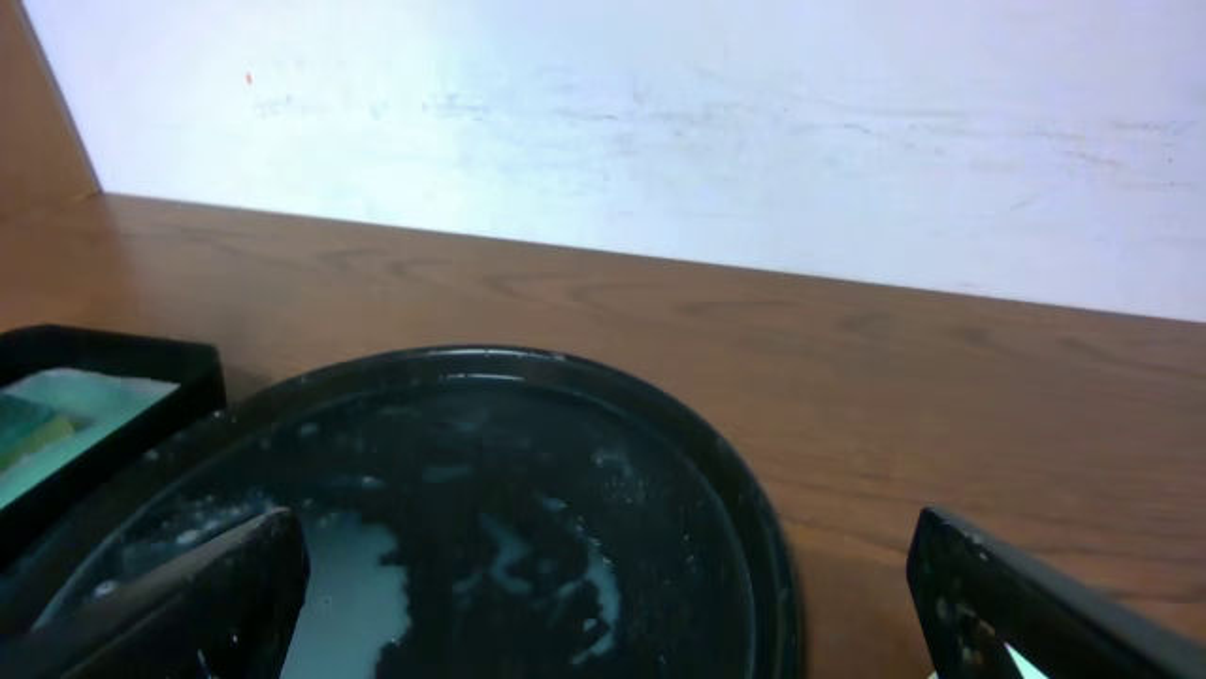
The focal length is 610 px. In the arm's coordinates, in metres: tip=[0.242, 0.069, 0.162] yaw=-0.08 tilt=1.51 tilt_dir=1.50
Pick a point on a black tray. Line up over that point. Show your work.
Black tray: pixel (541, 529)
Going straight down, the gripper lands: below the picture
Gap right in the picture ≈ -0.038 m
Gap up in the picture ≈ 0.164 m
Picture right, in the arm's axes = (cos(yaw), sin(yaw)) = (cos(-0.08), sin(-0.08)) = (0.997, -0.080)
Picture up, in the arm's axes = (-sin(yaw), cos(yaw)) = (0.080, 0.997)
Move = gap right × picture right + gap up × picture up = -0.038 × (0.997, -0.080) + 0.164 × (0.080, 0.997) = (-0.025, 0.167) m
Goal = tip + move = (0.242, 0.069) + (-0.025, 0.167) = (0.217, 0.236) m
Length of the move = √((-0.025)² + 0.167²) = 0.169 m
Lined up to begin with (within 0.02 m)? 0.169 ≥ 0.02, so no
